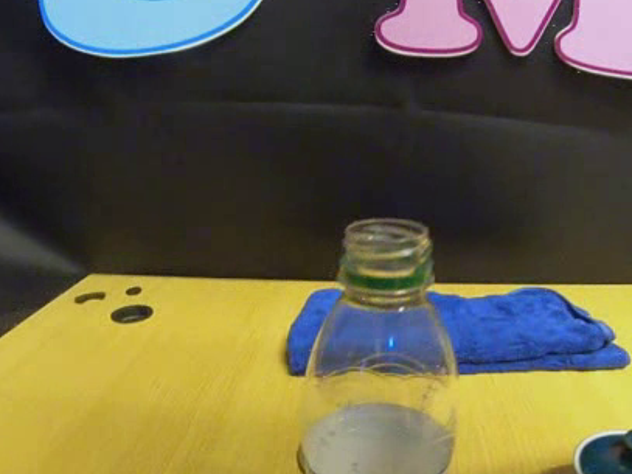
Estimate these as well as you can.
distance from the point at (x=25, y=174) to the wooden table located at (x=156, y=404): 397 millimetres
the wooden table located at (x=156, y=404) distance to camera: 393 millimetres
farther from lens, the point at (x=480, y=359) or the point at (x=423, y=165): The point at (x=423, y=165)
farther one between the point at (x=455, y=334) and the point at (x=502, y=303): The point at (x=502, y=303)
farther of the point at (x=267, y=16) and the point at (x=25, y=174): The point at (x=25, y=174)
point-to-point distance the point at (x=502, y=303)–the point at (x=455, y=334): 109 millimetres
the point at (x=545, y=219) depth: 584 millimetres
